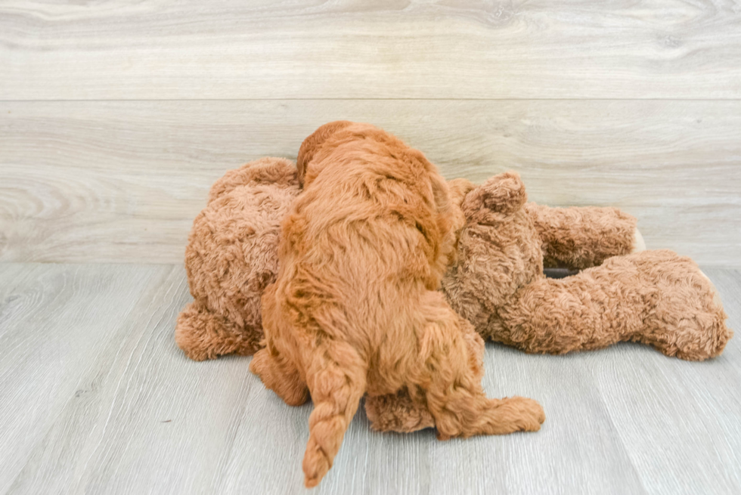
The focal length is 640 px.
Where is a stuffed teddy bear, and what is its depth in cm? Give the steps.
Location: (470, 283)
Edge pixels: (187, 256), (716, 294)
Size in the image = √((716 − 187)² + (294 − 256)²) = 530 px
Actual size ≈ 49.7 cm
Depth = focal length × actual size ÷ size in the image = 640 × 49.7 ÷ 530 = 60.0 cm
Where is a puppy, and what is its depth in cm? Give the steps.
Location: (371, 296)
Edge pixels: (335, 124), (441, 438)
Size in the image = √((441 − 335)² + (438 − 124)²) = 331 px
Actual size ≈ 25.0 cm
Depth = focal length × actual size ÷ size in the image = 640 × 25.0 ÷ 331 = 48.3 cm
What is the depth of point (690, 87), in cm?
65.4
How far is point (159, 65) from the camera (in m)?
0.68
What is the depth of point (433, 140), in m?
0.68
